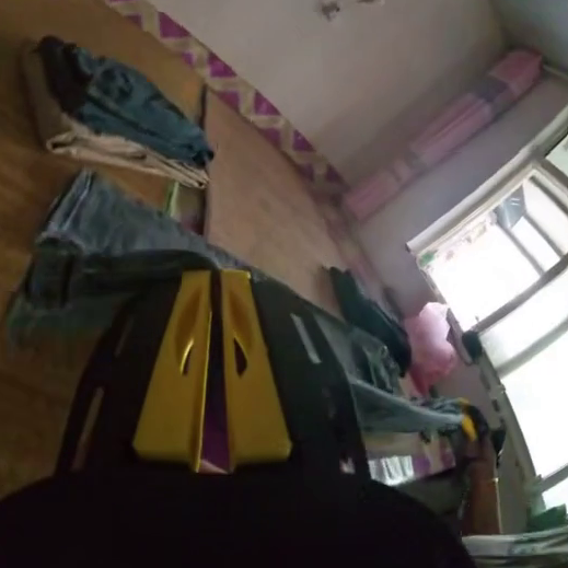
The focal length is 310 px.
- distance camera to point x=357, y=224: 231.5 centimeters
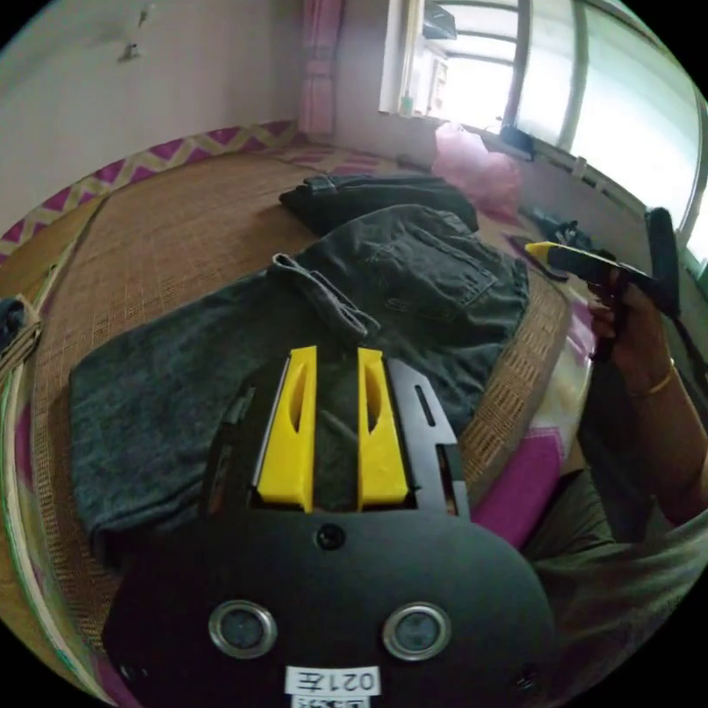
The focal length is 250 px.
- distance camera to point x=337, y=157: 103.5 centimeters
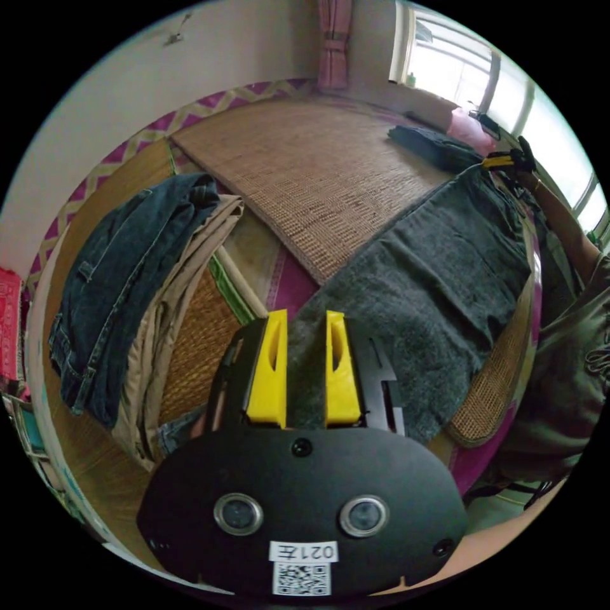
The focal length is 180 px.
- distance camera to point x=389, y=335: 19.2 centimeters
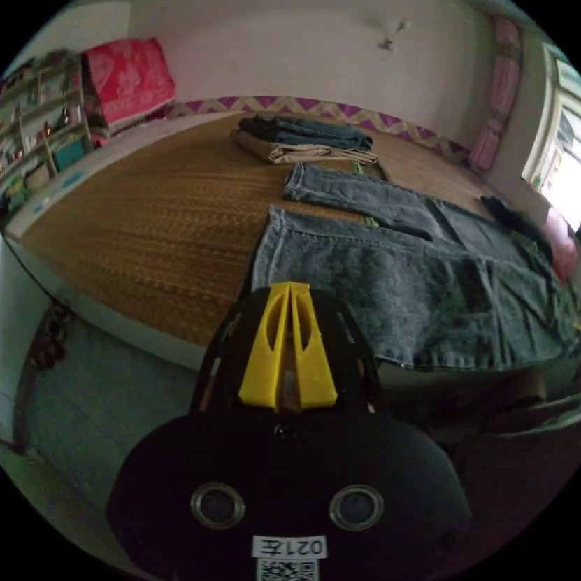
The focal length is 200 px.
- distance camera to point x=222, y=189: 36.9 centimeters
